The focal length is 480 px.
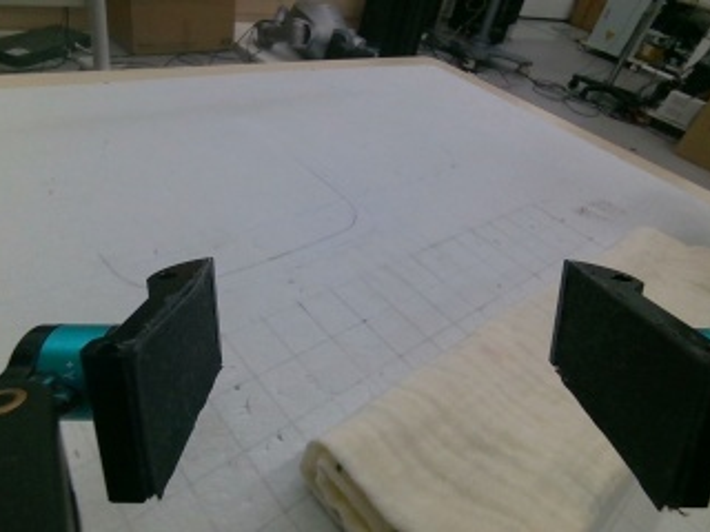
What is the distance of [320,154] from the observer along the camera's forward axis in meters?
0.346

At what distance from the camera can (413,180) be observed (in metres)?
0.346

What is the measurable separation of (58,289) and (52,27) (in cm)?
239.1

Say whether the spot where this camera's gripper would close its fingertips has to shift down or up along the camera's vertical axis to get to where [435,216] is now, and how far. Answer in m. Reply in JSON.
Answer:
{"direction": "up", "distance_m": 0.040}

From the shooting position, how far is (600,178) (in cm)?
43.3

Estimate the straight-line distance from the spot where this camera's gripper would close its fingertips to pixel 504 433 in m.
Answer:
0.085

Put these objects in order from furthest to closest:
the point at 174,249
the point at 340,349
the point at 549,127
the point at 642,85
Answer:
the point at 642,85, the point at 549,127, the point at 174,249, the point at 340,349

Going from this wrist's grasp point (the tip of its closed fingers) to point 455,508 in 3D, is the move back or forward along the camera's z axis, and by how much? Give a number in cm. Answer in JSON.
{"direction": "forward", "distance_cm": 2.8}

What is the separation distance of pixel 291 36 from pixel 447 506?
258.5 centimetres

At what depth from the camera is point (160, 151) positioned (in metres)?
0.298

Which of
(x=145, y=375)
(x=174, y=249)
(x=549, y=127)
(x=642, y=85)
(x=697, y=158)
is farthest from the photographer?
(x=642, y=85)

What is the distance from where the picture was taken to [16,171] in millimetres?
251

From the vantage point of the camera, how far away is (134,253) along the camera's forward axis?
223 mm

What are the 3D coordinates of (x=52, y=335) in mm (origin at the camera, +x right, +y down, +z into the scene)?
(-49, 11, 77)

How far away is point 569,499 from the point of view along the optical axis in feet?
0.510

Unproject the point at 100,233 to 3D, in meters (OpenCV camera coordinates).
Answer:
(-0.123, -0.016, 0.229)

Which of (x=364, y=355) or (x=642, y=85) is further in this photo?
(x=642, y=85)

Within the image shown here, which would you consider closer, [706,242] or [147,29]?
[706,242]

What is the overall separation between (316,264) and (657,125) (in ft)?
11.149

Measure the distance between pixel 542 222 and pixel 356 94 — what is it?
223mm

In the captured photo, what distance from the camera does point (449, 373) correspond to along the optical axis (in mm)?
178

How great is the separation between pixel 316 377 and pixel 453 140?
296 millimetres

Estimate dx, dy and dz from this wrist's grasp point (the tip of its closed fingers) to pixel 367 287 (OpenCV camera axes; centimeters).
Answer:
(0.0, 0.3, 12.9)

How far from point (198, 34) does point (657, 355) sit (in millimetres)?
2585

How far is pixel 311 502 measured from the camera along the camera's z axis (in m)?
0.154

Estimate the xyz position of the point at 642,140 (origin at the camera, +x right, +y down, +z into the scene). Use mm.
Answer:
(1603, -700, 2723)

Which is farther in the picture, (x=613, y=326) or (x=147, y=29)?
(x=147, y=29)
